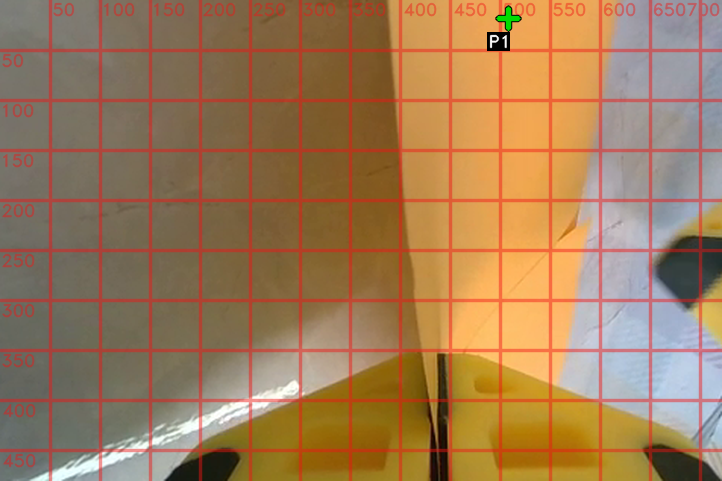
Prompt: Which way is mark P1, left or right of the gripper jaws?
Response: right

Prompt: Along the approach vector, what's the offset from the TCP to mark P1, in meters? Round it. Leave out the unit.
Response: 0.04

